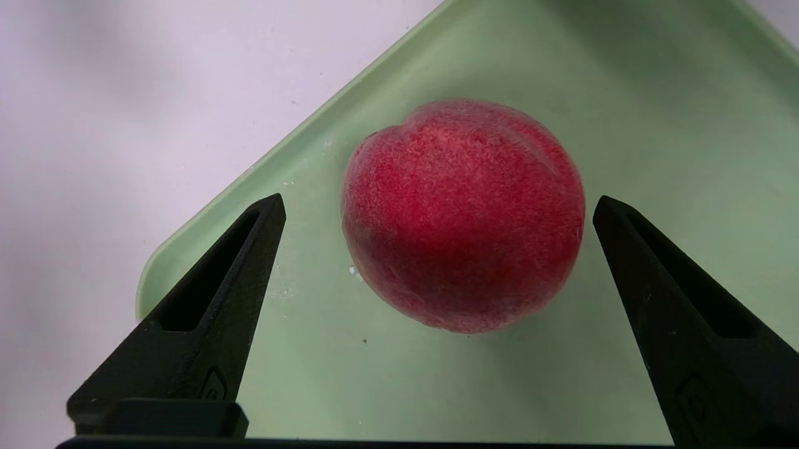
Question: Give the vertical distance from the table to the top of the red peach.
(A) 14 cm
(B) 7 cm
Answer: B

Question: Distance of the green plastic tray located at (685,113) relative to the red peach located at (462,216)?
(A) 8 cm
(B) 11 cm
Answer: B

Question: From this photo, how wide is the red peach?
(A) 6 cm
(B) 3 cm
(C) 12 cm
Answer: A

